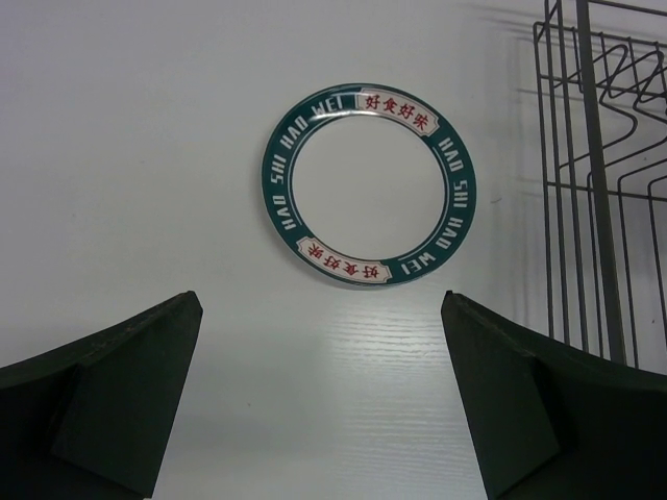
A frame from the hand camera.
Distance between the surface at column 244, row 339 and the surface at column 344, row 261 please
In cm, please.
Roughly 9.8 cm

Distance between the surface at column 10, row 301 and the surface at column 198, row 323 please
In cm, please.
Roughly 24.2 cm

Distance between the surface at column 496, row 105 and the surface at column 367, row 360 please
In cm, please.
Roughly 26.9 cm

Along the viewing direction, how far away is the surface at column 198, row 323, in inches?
Roughly 5.9 in

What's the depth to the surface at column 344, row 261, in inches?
Roughly 12.9 in

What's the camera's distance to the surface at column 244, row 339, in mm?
Roughly 312 mm

